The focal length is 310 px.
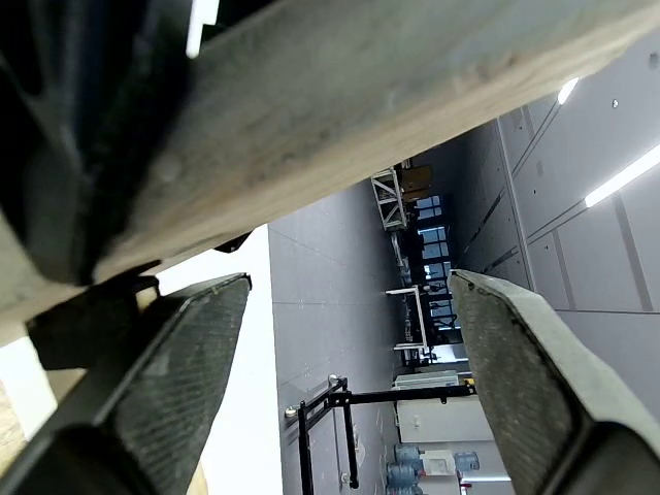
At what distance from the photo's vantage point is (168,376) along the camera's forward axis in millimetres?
60

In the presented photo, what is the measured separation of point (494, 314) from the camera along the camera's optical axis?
72mm

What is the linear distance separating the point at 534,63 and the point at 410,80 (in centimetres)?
2.1

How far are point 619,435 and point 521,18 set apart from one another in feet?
0.215

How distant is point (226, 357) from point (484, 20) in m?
0.091

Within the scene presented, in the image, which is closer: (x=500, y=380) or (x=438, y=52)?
(x=438, y=52)

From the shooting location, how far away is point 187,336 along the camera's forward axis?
6.4cm

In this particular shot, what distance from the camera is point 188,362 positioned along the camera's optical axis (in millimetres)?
65

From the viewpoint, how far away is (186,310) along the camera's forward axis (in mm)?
65

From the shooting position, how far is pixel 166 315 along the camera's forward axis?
63 millimetres

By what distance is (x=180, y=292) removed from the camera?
0.235ft

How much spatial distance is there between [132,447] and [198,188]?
4.7cm

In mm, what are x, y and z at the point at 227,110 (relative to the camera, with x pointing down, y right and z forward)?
(-25, -18, 50)

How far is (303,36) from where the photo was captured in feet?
0.167

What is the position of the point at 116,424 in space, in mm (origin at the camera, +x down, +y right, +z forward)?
(26, -36, 50)

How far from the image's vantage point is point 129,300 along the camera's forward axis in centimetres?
7.0

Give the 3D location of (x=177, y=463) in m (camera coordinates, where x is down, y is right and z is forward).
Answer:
(0.042, -0.034, 0.065)

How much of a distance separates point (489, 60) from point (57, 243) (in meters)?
0.081

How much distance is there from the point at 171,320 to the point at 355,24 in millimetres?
62
